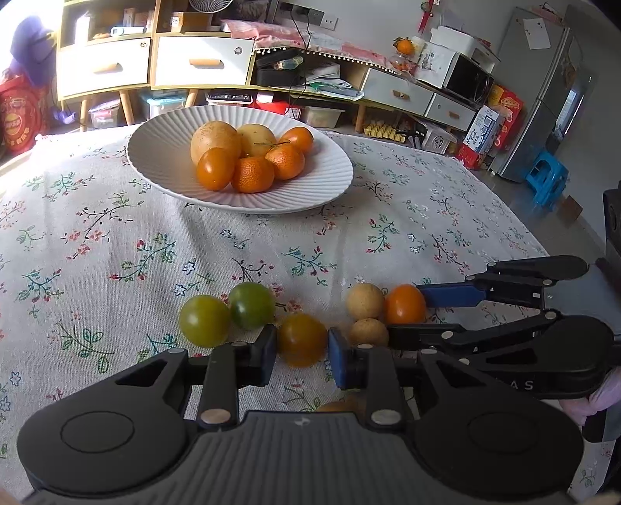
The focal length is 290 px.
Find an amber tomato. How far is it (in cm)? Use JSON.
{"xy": [302, 339], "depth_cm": 13.8}
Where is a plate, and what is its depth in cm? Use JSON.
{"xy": [163, 167], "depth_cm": 20.7}
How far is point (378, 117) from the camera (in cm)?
139.8
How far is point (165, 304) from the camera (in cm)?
15.7
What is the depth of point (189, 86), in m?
0.871
